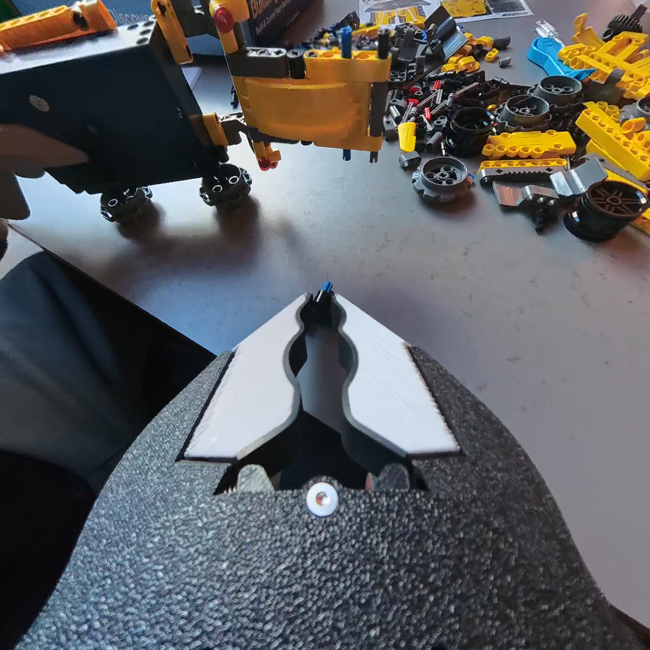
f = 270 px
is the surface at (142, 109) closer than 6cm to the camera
Nope
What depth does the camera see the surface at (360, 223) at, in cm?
Approximately 19cm.
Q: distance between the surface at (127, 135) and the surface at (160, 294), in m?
It comes to 0.09m.
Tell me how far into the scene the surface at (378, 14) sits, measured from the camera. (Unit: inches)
Roughly 13in from the viewpoint.
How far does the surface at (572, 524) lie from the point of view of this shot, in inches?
Approximately 4in.
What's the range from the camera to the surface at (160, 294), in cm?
It's about 18cm away.
